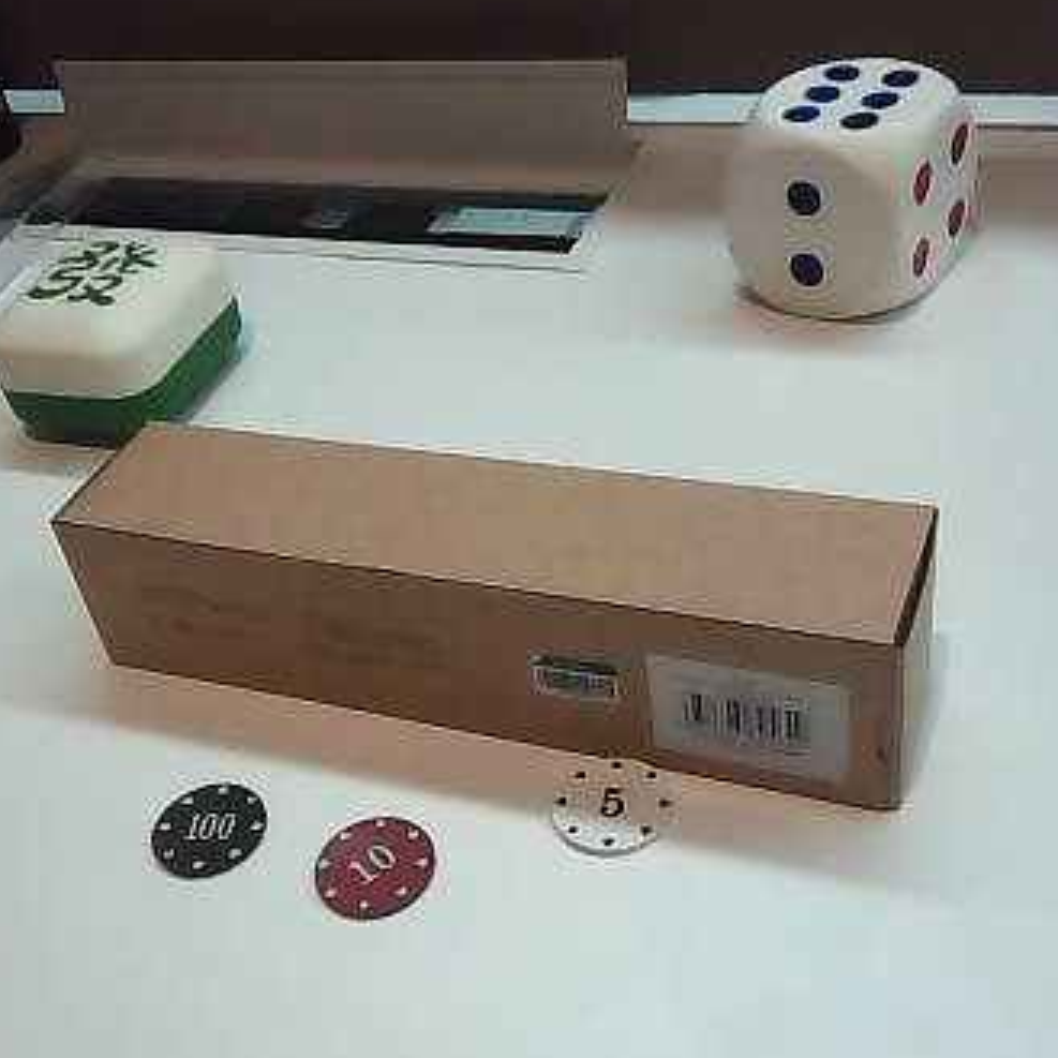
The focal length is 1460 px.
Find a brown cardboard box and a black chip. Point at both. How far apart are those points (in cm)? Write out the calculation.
Brown cardboard box: at (734, 635), depth: about 41.8 cm
Black chip: at (207, 831), depth: about 48.2 cm
Offset in the image plane: about 17.3 cm
Depth offset = 48.2 - 41.8 = 6.4 cm
Distance = sqrt(offset in the image plane^2 + depth offset^2) = sqrt(17.3^2 + 6.4^2) = 18.4 cm
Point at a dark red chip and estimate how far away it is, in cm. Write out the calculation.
Position in the image: (377, 863)
Opposite edges: (313, 868), (435, 868)
Size in the image = 435 - 313 = 122 px
Real size: about 3.9 cm
Depth = focal length * real size / size in the image = 1460 * 3.9 / 122 = 46.7 cm
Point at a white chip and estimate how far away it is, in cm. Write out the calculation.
Position in the image: (612, 805)
Opposite edges: (554, 807), (673, 807)
Size in the image = 673 - 554 = 119 px
Real size: about 3.7 cm
Depth = focal length * real size / size in the image = 1460 * 3.7 / 119 = 45.4 cm
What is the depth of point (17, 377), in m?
0.655
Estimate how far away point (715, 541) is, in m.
0.441
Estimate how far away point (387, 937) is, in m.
0.438
